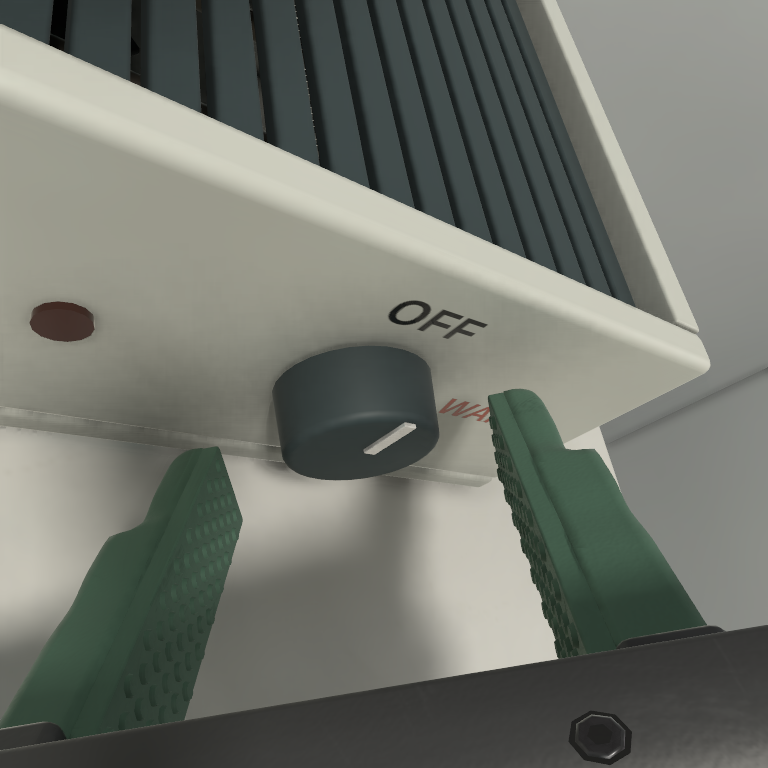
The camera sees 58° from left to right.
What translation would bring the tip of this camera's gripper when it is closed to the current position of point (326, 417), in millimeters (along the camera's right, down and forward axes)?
(-6, -10, -17)

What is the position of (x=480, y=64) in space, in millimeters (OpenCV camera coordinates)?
(28, -91, 198)

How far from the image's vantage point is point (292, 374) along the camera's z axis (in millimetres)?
143

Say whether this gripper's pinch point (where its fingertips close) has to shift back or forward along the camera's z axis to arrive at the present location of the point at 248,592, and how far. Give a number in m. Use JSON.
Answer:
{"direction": "forward", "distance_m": 0.020}

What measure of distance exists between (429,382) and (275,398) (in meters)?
0.03

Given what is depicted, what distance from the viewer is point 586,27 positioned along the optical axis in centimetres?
51.9

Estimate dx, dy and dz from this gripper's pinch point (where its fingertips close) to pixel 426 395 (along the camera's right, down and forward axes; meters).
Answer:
(0.014, -0.014, -0.007)

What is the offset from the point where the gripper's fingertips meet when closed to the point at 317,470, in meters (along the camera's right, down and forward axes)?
(-0.010, 0.003, 0.001)

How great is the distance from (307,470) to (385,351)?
0.107 feet

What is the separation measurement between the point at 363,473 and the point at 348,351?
0.03m

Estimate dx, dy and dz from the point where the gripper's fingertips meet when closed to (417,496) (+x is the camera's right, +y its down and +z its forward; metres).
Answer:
(0.016, 0.020, 0.073)

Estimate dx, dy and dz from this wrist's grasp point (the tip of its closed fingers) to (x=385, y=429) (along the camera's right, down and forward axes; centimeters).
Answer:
(0.5, -0.7, -1.3)

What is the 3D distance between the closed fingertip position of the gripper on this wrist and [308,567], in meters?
0.05

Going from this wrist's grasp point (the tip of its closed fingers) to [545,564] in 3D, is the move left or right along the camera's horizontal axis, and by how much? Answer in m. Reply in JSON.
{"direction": "right", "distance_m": 0.029}

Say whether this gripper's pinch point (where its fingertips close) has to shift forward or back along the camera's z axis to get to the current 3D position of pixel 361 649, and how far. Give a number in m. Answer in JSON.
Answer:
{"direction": "forward", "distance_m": 0.033}

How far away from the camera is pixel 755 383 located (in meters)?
1.15

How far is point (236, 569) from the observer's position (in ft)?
0.57

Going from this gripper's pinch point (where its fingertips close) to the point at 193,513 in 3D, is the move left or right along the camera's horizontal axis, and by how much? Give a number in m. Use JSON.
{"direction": "left", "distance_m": 0.030}

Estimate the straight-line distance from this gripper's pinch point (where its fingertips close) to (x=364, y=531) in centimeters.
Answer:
5.9

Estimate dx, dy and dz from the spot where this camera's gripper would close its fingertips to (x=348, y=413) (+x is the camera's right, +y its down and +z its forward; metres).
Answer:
(-0.002, -0.011, -0.017)
